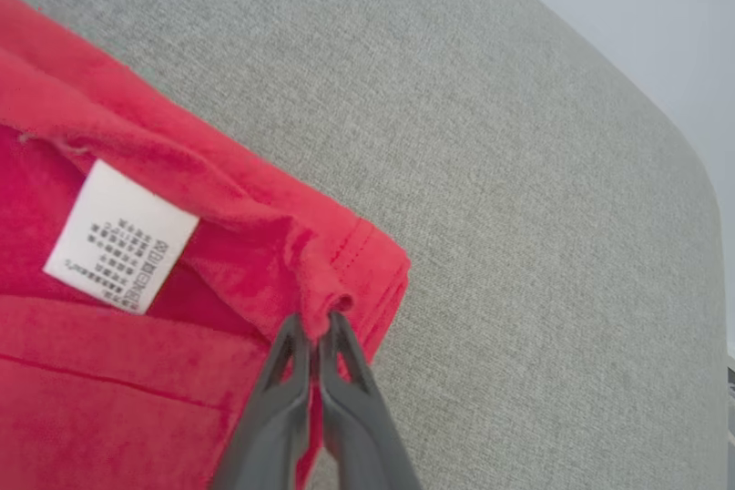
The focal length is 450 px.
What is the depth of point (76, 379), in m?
0.12
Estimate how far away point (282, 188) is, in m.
0.14
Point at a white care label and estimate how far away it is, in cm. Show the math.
Pixel: (120, 239)
Opposite edges: (70, 215), (171, 268)
Apparent size = √((171 - 70)² + (268 - 215)²) = 114 px
Actual size ≈ 2.8 cm
Depth = focal length · actual size / apparent size = 450 · 2.8 / 114 = 11.1 cm
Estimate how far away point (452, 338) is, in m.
0.17
